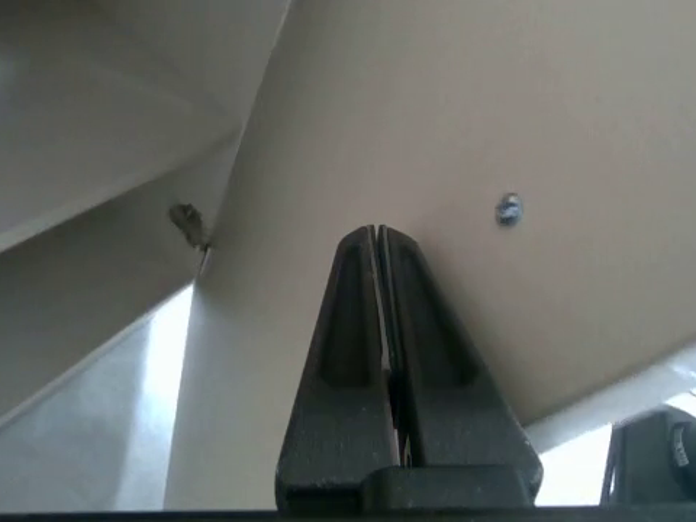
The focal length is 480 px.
1. quick q: point [31, 224] under 10 centimeters from the cam?
No
2. quick q: point [93, 131] under 80 centimeters from the cam?
Yes
3. quick q: point [48, 297] under 20 centimeters from the cam?
No
4. quick q: point [15, 154] under 20 centimeters from the cam?
No
